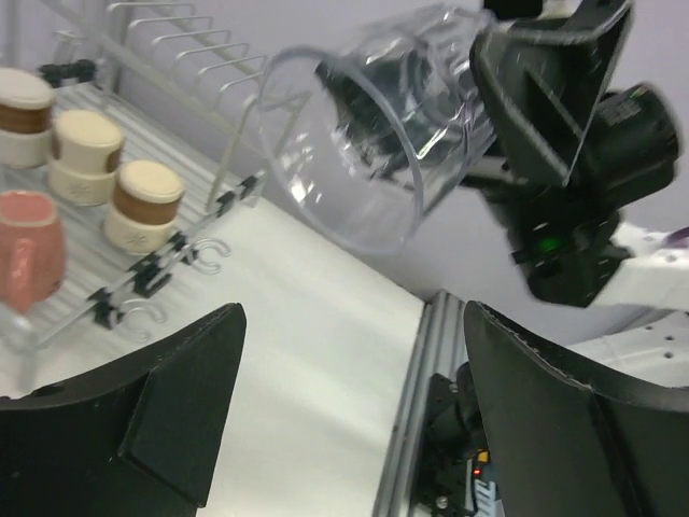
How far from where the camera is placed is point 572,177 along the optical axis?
0.911 feet

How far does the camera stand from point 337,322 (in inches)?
24.19

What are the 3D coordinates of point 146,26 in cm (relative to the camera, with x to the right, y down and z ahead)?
(-33.7, -38.5, 68.9)

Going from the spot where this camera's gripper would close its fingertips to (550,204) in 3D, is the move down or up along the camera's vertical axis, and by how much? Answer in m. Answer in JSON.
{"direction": "up", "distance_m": 0.057}

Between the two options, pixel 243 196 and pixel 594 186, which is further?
pixel 243 196

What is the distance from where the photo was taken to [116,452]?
0.071m

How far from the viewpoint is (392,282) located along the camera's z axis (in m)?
0.750

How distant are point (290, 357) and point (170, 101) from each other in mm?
496

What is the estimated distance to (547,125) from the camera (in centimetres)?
18.1

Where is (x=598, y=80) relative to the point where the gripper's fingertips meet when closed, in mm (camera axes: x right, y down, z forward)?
(112, -101, 40)

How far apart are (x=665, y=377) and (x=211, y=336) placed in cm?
45.1

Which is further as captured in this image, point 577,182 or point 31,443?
point 577,182

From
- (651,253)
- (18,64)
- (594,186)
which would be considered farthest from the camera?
(18,64)

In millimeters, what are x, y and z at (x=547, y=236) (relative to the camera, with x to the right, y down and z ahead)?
(144, -17, 306)

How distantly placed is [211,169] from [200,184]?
0.172ft

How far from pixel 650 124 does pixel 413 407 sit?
1.422ft

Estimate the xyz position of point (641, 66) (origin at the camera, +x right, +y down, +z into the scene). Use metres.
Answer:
(0.376, -0.249, 0.537)

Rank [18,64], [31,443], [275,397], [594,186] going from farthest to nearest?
[18,64] > [275,397] > [594,186] > [31,443]

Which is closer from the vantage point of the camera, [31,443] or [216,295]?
[31,443]

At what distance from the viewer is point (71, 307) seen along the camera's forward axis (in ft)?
1.443

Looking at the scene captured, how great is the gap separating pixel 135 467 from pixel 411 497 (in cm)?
47.0

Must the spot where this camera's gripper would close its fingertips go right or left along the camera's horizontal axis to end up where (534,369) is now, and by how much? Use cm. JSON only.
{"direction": "right", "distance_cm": 3.9}

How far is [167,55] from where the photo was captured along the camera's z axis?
70.7cm

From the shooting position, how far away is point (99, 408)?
0.217 ft

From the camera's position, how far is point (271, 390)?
48.7 centimetres

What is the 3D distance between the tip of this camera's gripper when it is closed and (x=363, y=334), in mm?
484

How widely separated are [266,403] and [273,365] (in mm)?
51
